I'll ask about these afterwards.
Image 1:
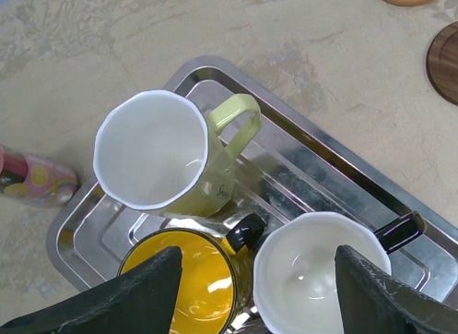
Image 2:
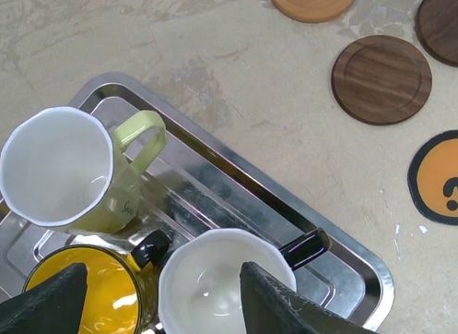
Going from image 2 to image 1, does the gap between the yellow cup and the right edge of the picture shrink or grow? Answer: Shrink.
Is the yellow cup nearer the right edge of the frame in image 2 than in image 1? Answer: No.
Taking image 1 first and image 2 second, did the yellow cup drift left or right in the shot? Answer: Left.
